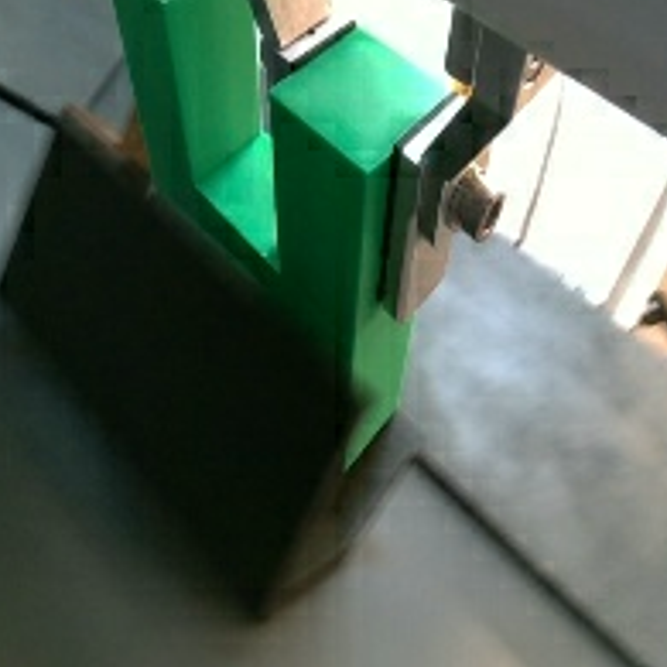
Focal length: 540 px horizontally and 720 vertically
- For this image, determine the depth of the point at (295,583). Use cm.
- 13.9 centimetres or so.
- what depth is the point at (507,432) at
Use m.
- 0.362 metres.
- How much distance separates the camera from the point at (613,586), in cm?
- It's 31.4 centimetres away.
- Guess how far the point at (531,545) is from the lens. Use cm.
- Estimated at 32.2 centimetres.
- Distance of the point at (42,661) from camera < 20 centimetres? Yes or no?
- Yes
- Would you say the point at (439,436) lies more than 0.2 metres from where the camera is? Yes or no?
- Yes
